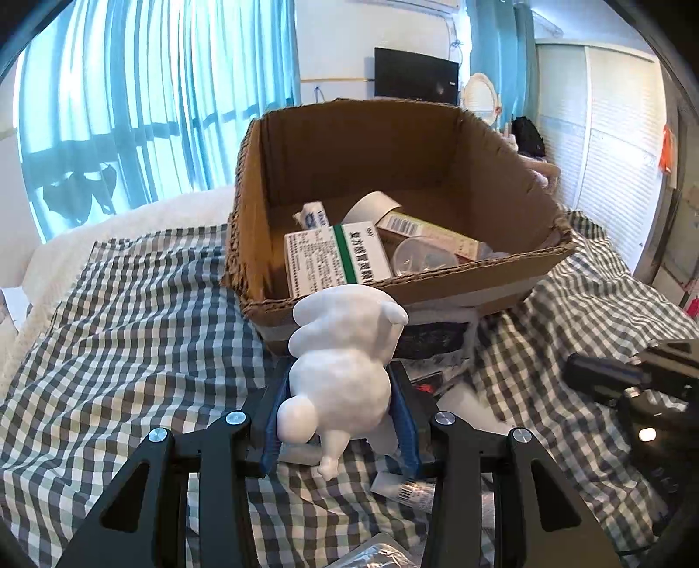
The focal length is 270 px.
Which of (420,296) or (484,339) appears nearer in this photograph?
(420,296)

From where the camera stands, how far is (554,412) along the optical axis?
6.95 inches

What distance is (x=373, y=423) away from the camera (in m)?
0.09

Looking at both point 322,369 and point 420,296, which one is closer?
point 322,369

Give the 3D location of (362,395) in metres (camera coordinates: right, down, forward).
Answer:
(0.007, 0.032, 0.086)

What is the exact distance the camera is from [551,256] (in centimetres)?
15.3

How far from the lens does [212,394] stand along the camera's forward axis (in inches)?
7.82

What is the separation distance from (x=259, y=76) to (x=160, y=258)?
79.05 inches

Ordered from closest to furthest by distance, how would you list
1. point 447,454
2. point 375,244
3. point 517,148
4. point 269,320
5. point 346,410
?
point 447,454 → point 346,410 → point 269,320 → point 375,244 → point 517,148

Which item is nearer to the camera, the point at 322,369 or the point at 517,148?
the point at 322,369

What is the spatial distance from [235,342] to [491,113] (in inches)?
99.64

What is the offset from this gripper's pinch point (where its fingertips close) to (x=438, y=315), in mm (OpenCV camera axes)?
(69, -24, 49)

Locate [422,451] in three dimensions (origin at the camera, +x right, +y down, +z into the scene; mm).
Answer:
(23, 42, 63)

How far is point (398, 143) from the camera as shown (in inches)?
11.63

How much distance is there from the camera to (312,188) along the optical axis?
0.34 meters

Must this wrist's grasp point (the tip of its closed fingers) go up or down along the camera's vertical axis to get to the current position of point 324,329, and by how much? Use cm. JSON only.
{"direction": "up", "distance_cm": 2.4}

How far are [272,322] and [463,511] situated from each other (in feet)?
0.42

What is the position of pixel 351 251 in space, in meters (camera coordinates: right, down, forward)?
(0.009, -0.037, 0.202)

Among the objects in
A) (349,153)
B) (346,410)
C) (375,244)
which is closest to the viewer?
(346,410)

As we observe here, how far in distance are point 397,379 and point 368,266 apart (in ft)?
0.37

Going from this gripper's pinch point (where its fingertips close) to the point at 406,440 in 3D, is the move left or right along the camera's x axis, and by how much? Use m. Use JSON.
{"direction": "right", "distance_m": 0.020}

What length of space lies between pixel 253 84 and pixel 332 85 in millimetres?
603

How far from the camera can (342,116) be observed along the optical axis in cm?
25.4

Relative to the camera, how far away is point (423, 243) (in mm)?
229

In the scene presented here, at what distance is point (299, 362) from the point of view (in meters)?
0.09

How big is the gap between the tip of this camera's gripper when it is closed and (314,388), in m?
0.04

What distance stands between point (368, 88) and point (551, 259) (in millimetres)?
2087
